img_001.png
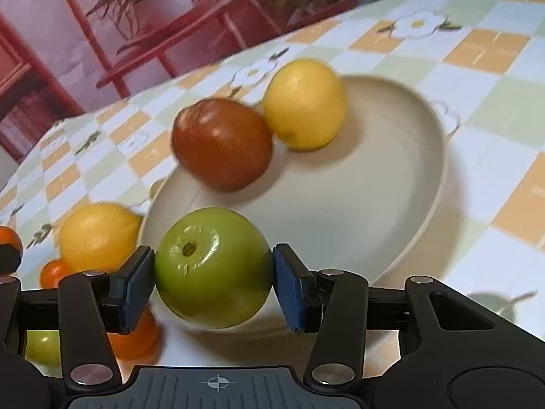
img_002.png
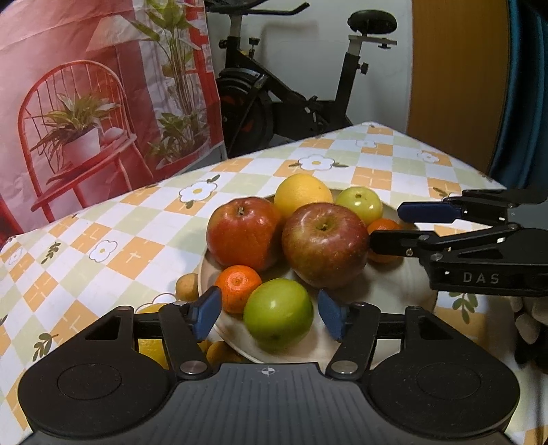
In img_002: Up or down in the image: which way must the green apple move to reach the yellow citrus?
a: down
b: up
b
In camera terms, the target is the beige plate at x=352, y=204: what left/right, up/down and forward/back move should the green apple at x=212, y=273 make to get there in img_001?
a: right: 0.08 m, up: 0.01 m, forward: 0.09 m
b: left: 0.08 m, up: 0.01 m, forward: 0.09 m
a
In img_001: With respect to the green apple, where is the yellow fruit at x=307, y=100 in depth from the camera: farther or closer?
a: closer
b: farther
b
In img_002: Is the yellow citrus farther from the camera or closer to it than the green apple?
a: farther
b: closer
a
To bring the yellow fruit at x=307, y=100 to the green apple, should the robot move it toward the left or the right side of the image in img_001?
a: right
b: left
b
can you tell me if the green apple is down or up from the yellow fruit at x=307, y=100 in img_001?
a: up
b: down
b
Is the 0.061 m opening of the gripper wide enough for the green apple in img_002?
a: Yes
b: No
a
